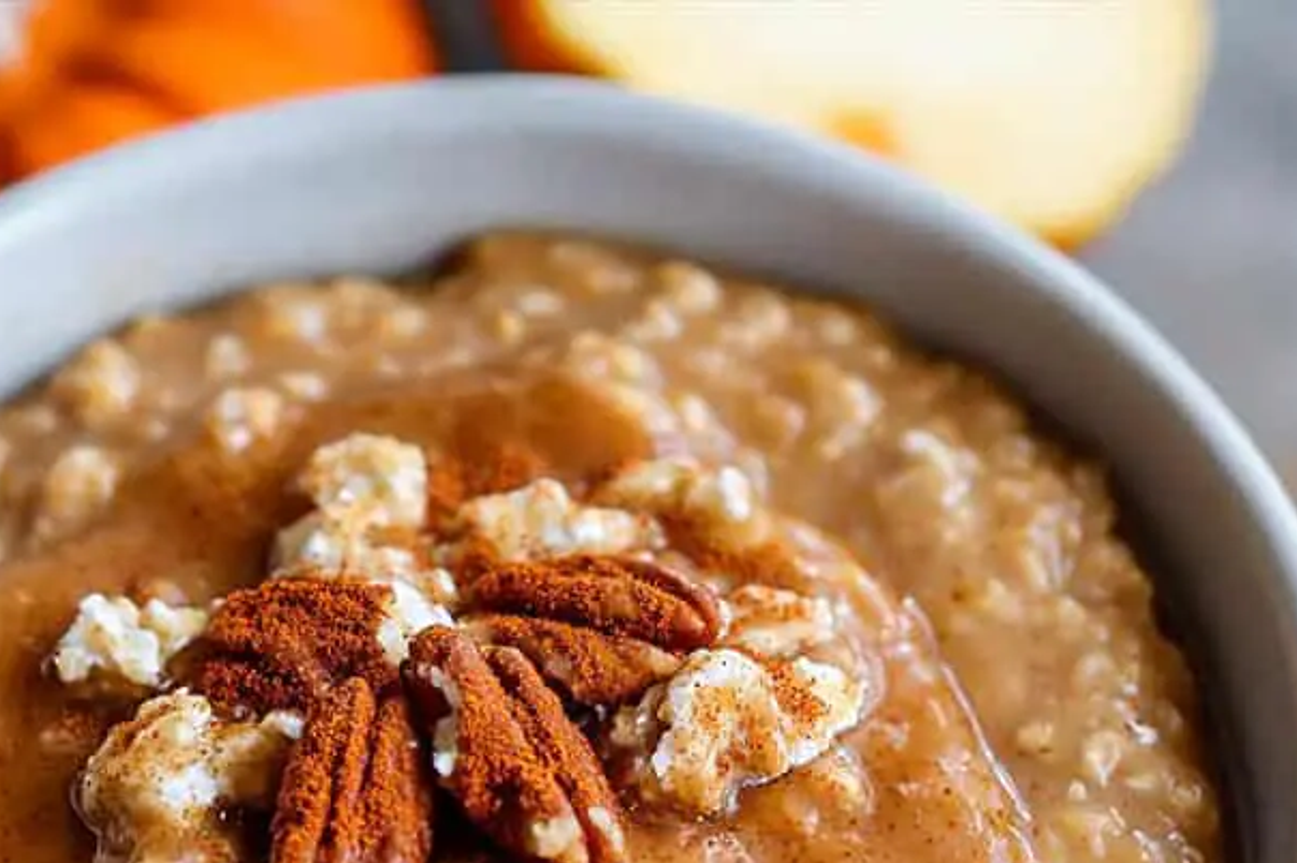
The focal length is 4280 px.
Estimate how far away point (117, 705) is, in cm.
34.5
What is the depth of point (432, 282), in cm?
39.2
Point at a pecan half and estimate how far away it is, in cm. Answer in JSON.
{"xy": [348, 829], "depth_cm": 32.5}
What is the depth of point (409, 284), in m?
0.39
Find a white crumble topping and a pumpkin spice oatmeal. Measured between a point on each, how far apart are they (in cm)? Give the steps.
White crumble topping: at (733, 726), depth: about 33.1 cm
Pumpkin spice oatmeal: at (479, 859), depth: about 33.1 cm
Gap across the image: about 2.2 cm
Depth gap = 33.1 - 33.1 = 0.0 cm
Distance = sqrt(gap across the image^2 + depth gap^2) = sqrt(2.2^2 + 0.0^2) = 2.2 cm
